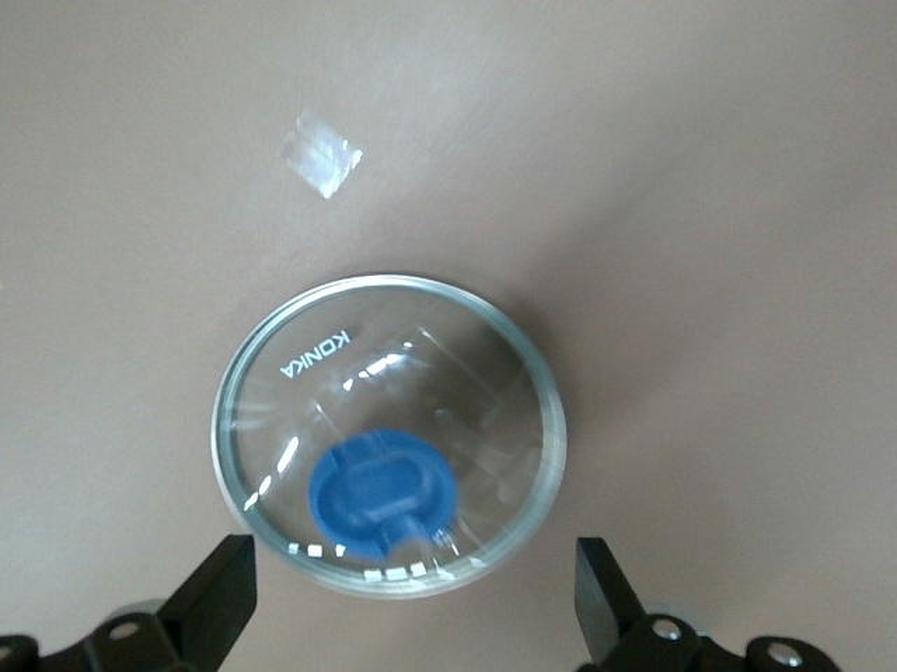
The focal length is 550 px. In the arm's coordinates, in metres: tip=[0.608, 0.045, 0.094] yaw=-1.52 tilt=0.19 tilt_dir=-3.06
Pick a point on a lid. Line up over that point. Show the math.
Lid: at (390, 434)
Spot straight below the gripper: (425, 460)
Offset right in the picture ≈ -0.015 m
Offset up in the picture ≈ 0.010 m
Picture right, in the arm's axes = (cos(yaw), sin(yaw)) = (cos(-1.52), sin(-1.52)) = (0.051, -0.999)
Picture up, in the arm's axes = (-sin(yaw), cos(yaw)) = (0.999, 0.051)
Move = offset right × picture right + offset up × picture up = -0.015 × (0.051, -0.999) + 0.010 × (0.999, 0.051) = (0.009, 0.015) m
Goal = tip + move = (0.608, 0.045) + (0.009, 0.015) = (0.617, 0.060) m
Distance to move = √(0.009² + 0.015²) = 0.017 m
Lined up before moving (within 0.02 m)? 0.017 < 0.02, so yes
